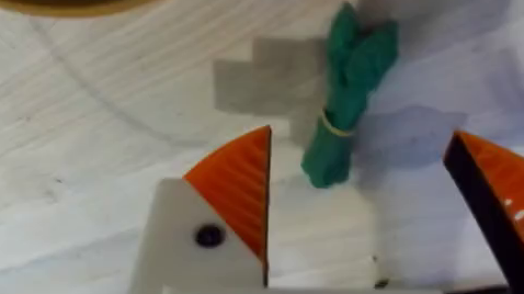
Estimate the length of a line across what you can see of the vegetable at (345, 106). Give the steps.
True span: about 8.7 cm
Edge pixels: (322, 188), (368, 28)
Span in the image = sqrt((368 - 322)^2 + (188 - 28)^2) = 166 px
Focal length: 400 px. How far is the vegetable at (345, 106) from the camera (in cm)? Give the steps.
Distance from the camera = focal length * true span / span in the image = 400 * 8.7 / 166 = 21.0 cm
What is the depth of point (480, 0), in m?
0.184
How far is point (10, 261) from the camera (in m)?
0.348
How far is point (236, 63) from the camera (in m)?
0.220
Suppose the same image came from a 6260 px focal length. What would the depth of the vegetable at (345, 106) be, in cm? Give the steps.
Distance from the camera = focal length * true span / span in the image = 6260 * 8.7 / 166 = 328.1 cm
